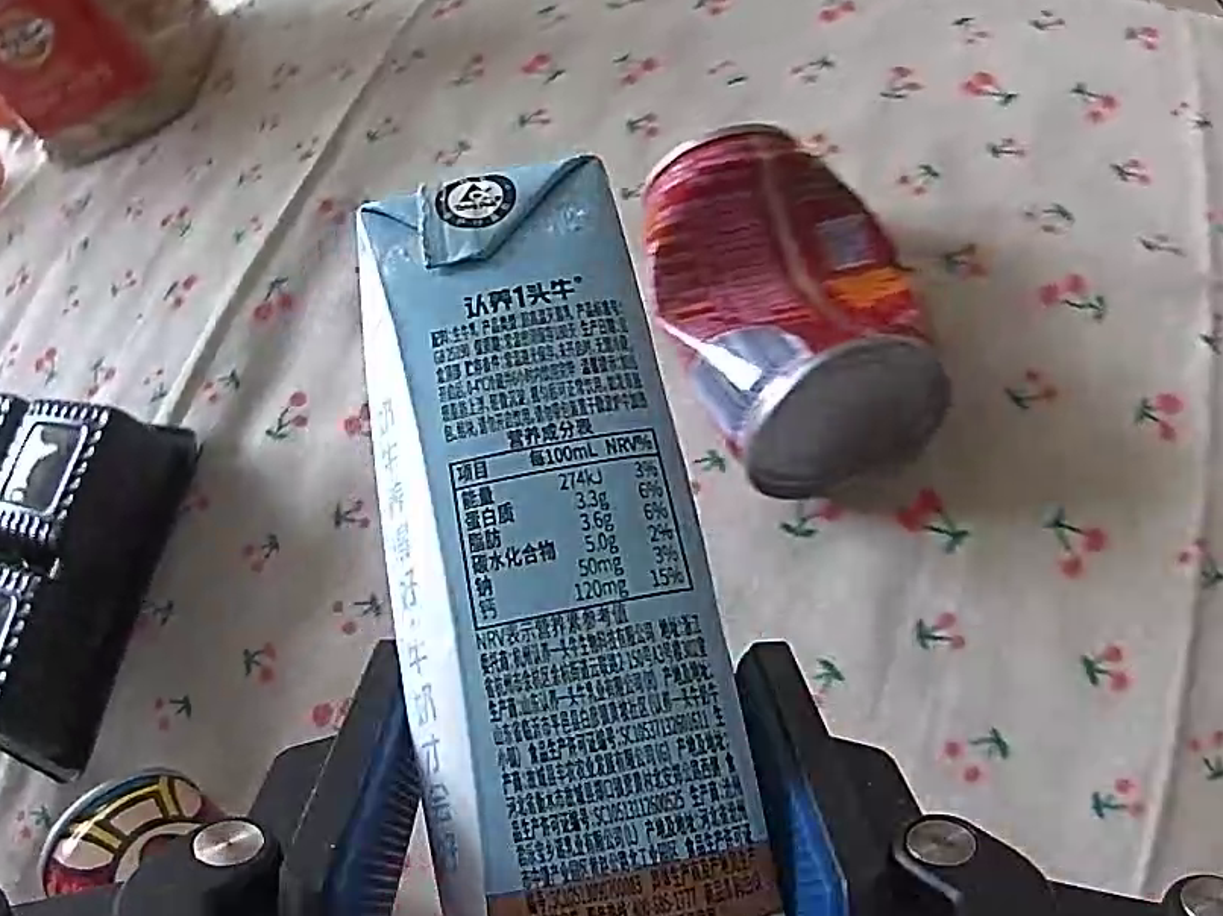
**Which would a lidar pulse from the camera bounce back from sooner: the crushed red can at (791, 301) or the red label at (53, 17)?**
the crushed red can

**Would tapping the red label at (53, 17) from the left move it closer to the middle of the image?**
yes

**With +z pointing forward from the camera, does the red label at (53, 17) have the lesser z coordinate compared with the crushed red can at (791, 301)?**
no

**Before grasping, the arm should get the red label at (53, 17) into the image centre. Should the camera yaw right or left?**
left

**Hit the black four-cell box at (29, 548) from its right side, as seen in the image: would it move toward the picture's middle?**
no

